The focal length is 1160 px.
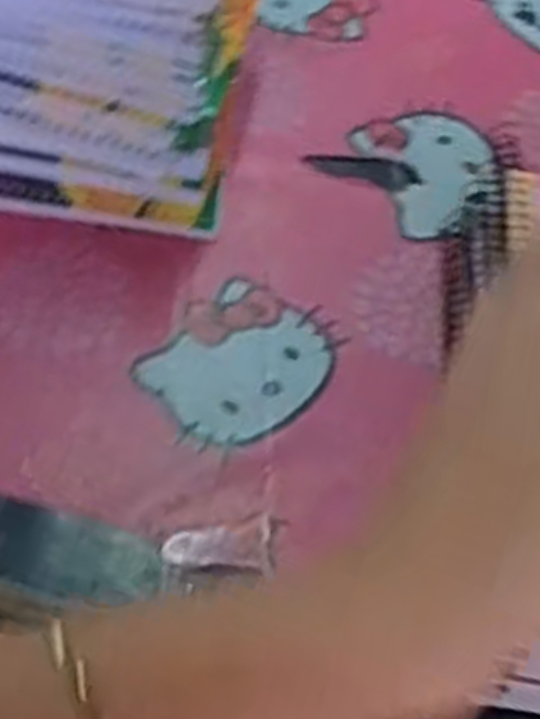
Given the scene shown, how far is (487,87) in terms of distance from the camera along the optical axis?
636 mm

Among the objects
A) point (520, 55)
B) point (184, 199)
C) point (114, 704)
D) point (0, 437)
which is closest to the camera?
point (114, 704)

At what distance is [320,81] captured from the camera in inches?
24.40

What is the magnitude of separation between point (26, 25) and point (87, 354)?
0.488 feet

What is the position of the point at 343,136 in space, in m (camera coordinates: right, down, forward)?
(0.038, -0.117, 0.604)

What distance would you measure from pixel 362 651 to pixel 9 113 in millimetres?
327

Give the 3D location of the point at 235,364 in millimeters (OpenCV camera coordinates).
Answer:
(-16, 2, 529)

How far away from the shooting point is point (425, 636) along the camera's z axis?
269 mm

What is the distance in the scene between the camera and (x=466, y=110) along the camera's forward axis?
0.628 m

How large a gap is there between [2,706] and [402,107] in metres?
0.439

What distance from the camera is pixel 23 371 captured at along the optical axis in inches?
20.12

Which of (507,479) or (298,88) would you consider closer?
(507,479)

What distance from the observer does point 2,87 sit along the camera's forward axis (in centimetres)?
50.2

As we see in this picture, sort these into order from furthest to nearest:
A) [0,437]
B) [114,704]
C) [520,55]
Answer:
[520,55], [0,437], [114,704]

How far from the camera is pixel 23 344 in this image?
1.697 feet

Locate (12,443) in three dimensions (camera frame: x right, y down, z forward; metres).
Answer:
(-0.111, 0.036, 0.494)

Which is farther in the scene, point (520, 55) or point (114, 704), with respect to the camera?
point (520, 55)

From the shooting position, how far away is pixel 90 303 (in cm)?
53.2

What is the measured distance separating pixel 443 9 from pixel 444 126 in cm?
8.9

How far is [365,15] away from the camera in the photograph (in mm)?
650

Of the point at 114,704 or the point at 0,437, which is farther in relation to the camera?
the point at 0,437

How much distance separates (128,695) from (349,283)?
0.320 metres

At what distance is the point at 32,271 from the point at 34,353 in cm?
4.3
